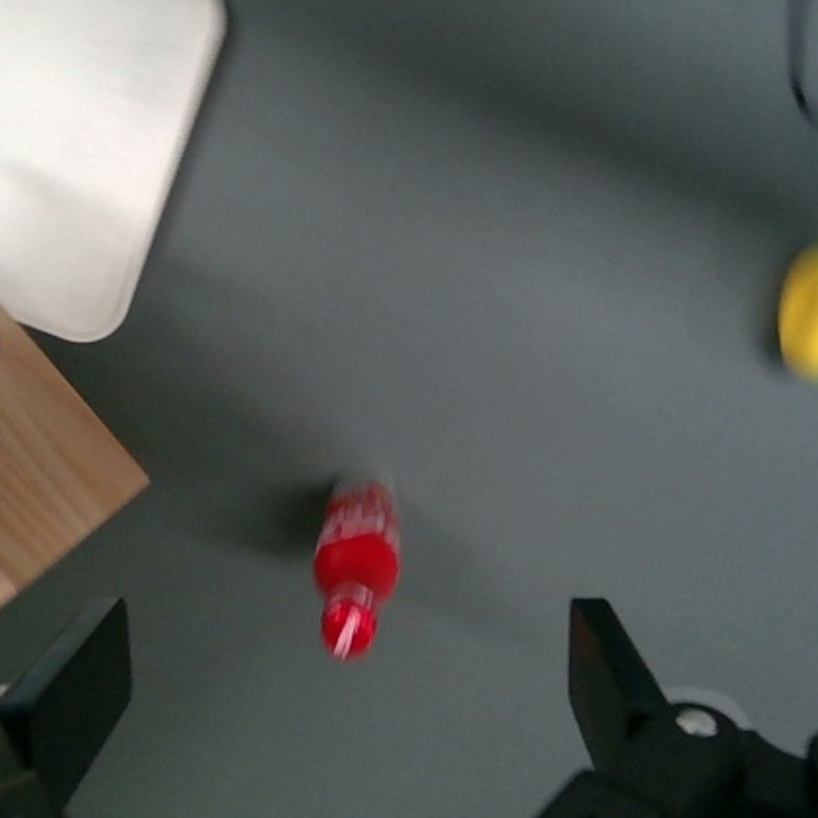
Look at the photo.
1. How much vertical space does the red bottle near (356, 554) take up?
As it sits, the red bottle near (356, 554) is 18.6 cm tall.
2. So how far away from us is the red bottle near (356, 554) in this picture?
The camera is separated from the red bottle near (356, 554) by 43.0 cm.
